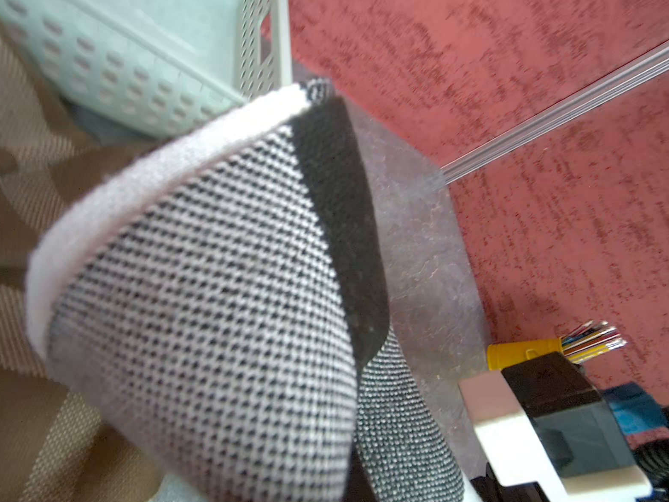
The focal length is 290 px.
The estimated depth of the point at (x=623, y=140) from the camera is 61.4 centimetres.
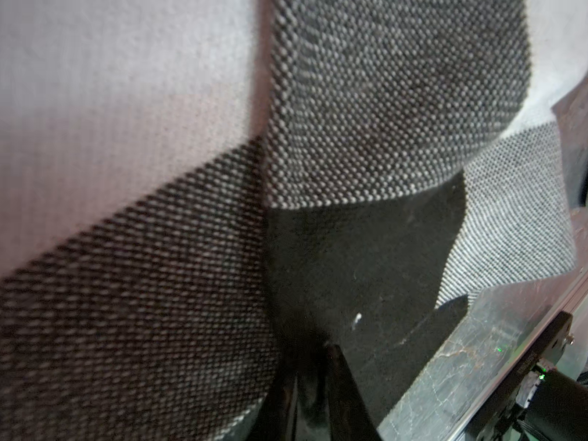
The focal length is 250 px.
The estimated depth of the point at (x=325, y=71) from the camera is 5.9 centimetres.
